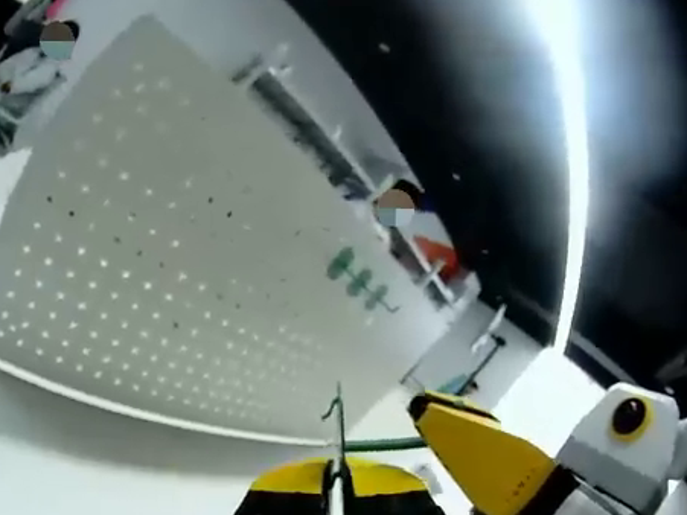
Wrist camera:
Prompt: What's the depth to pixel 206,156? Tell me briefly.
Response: Maybe 25.5 centimetres.

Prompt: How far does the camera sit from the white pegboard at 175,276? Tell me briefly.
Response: Estimated at 28.6 centimetres.

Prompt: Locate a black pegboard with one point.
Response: There isn't a black pegboard in this view.

